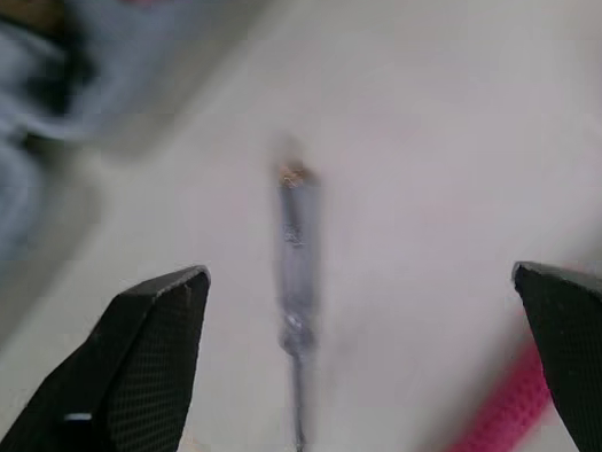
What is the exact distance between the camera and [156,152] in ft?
0.568

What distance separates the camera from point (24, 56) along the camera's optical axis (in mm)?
162

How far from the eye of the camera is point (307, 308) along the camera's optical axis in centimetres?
17.6

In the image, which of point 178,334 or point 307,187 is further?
point 307,187

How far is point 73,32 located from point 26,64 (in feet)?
0.065

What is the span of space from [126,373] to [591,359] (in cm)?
7.3

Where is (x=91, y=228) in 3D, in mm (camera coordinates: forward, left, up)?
(171, 78, -1)

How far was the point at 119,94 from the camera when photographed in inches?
6.41

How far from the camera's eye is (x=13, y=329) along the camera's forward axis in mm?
169

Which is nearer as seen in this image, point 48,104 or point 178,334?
point 178,334

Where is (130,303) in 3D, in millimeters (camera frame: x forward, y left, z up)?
(73, 27, -13)

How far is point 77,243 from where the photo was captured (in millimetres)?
170

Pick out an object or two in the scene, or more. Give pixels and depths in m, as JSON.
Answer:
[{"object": "case", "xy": [1, 80], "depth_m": 0.161}]

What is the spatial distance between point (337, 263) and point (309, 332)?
0.029 metres

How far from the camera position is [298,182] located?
0.576ft

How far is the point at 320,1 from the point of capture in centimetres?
17.4

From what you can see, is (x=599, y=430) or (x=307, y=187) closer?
(x=599, y=430)

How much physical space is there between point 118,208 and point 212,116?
0.049 meters
